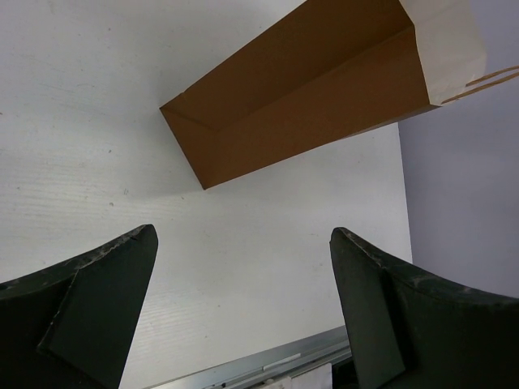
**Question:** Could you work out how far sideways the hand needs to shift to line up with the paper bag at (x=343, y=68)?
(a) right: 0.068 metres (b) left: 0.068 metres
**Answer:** a

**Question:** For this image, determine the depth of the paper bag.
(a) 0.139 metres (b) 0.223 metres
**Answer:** b

